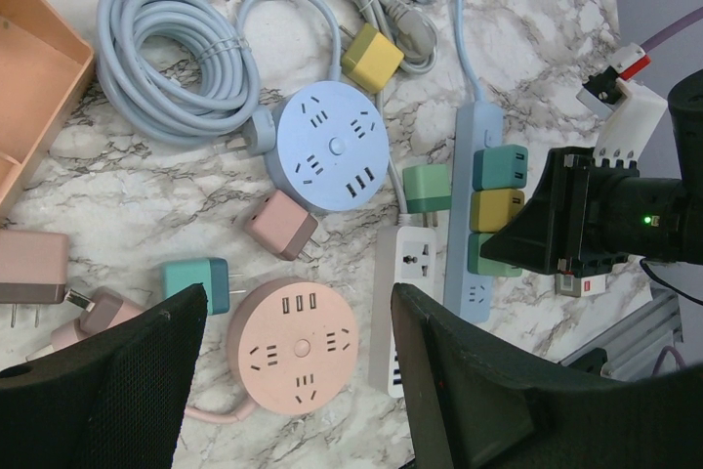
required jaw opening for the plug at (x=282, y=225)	0.048m.
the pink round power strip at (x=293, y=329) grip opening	0.106m.
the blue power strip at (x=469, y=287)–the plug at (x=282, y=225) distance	0.216m.
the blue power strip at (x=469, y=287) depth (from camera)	0.432m.
